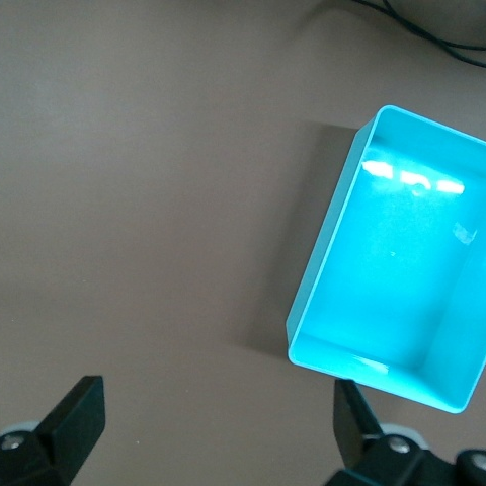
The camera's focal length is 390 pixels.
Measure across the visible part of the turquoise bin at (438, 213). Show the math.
Actual size ≈ 31.7 cm
Opposite edges: (370, 386), (468, 135)
Size in pixels = √((468 - 370)² + (386 - 135)²) = 269 px
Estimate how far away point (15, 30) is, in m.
0.500
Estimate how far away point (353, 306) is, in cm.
56.7
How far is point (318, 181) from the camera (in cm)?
54.2
